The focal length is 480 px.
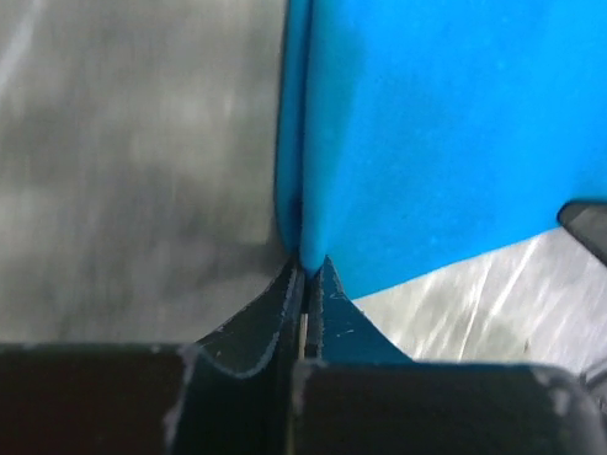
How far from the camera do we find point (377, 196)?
0.159 meters

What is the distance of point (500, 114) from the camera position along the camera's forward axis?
7.27 inches

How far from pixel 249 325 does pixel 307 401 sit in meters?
0.060

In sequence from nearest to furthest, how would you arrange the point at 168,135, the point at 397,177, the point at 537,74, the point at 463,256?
the point at 168,135
the point at 397,177
the point at 537,74
the point at 463,256

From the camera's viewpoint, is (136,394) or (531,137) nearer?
(136,394)

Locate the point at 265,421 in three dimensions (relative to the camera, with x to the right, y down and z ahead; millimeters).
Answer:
(-4, 22, 55)

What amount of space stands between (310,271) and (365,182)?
39 mm

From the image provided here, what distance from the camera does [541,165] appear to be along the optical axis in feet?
0.723

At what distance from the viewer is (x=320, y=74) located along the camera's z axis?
5.01 inches

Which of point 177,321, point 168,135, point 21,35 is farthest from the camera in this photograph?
point 177,321

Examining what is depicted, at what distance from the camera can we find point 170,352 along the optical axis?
3.5 centimetres

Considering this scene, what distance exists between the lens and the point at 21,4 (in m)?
0.089

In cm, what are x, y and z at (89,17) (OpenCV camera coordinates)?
(-4.3, -4.2, 9.6)

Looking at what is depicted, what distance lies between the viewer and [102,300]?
123 millimetres

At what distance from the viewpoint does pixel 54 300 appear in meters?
0.116

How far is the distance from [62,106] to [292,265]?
6.6cm

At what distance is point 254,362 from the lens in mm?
72

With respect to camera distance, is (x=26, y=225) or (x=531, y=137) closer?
(x=26, y=225)

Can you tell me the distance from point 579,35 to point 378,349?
0.614 feet

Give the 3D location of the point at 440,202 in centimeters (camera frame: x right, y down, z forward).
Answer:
(5.2, -1.0, 18.2)

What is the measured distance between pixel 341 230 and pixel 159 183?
6.1cm

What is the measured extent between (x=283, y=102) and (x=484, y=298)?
0.179 metres

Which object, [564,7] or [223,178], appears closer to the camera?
[223,178]
